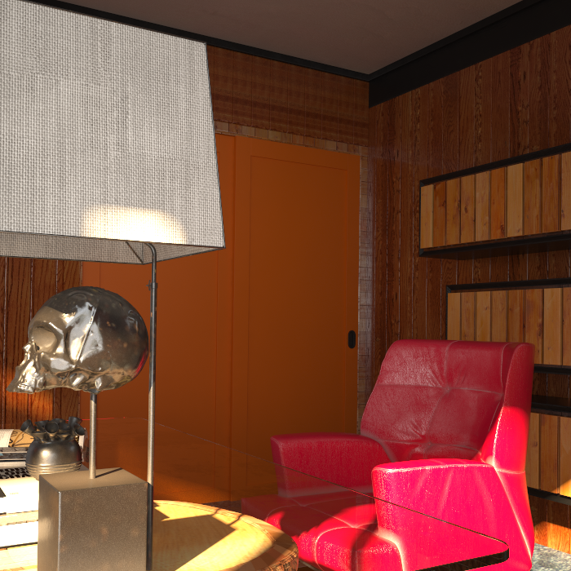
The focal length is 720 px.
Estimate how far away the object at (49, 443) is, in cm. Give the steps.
Opposite edges: (21, 430), (85, 430)
Physical size ≈ 11.9 cm
Apparent size = 85 - 21 = 64 px
Depth = focal length * physical size / apparent size = 720 * 11.9 / 64 = 133.9 cm
